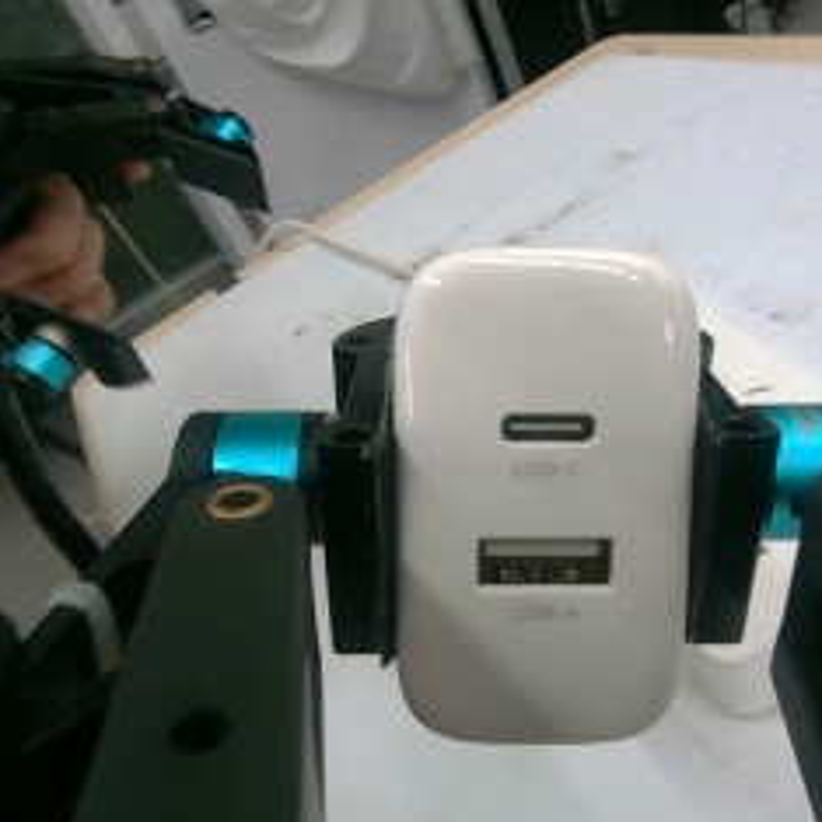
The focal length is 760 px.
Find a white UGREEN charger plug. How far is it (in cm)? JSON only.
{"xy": [543, 337], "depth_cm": 8.6}
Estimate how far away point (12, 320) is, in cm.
22.2
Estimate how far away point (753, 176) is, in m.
0.41
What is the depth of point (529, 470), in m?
0.09
